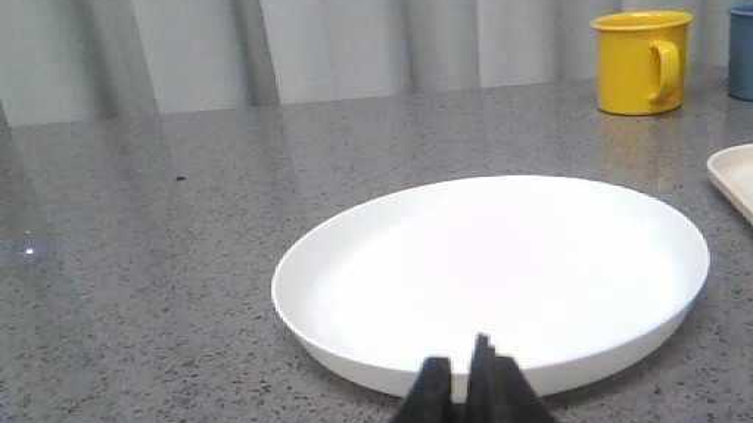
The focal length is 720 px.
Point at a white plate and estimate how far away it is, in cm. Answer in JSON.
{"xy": [494, 274], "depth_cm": 33.6}
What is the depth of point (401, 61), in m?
0.707
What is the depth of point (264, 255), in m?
0.386
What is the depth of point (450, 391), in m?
0.110
